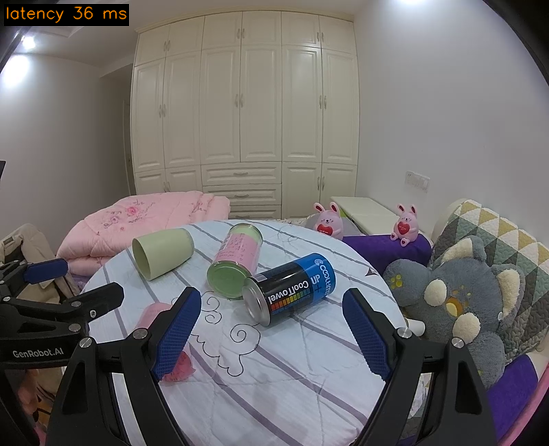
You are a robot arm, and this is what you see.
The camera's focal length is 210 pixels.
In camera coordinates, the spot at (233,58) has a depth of 1.51 meters.
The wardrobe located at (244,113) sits 1.77 meters from the camera.
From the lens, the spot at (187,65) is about 1.49 meters away.
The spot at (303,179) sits 2.07 meters from the camera.
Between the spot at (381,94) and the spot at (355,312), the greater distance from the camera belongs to the spot at (381,94).
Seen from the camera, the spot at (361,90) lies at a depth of 1.62 meters.
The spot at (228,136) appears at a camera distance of 1.86 meters.
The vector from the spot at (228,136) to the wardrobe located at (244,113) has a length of 0.27 meters.
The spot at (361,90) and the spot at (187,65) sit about 1.78 meters from each other.
